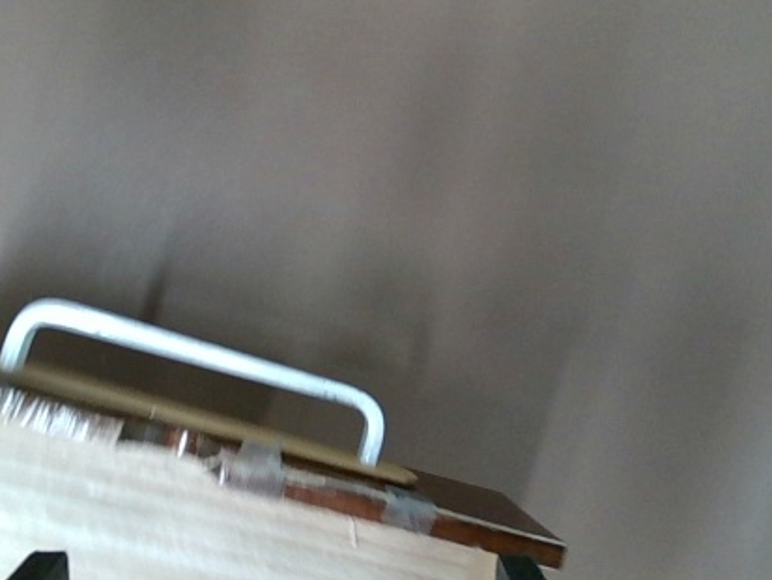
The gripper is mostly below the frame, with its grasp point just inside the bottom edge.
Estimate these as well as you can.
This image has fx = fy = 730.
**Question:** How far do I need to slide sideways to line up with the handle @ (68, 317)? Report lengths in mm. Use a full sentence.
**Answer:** The lateral offset of the handle @ (68, 317) from the gripper fingertips is 124mm left.

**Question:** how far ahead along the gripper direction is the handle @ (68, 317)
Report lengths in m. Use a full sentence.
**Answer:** Measured along the approach axis, the fingertips are short of the handle @ (68, 317) by 0.212m.

